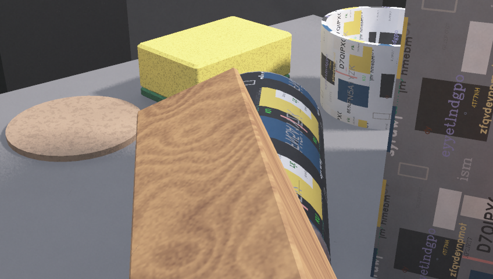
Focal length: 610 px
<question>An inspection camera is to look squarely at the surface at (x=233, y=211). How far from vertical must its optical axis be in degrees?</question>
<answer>24 deg.</answer>
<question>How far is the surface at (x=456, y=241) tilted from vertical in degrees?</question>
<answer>0 deg.</answer>
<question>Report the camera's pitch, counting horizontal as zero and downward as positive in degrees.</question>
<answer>28 deg.</answer>
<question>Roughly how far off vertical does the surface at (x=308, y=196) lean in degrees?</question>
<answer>46 deg.</answer>
